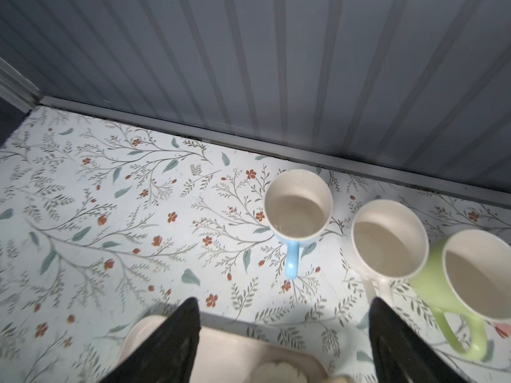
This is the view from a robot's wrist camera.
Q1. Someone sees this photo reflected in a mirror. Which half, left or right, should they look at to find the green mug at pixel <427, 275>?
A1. left

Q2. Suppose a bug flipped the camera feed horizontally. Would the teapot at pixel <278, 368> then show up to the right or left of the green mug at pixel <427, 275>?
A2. right

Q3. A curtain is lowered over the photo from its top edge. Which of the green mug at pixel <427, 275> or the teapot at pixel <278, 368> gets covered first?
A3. the green mug

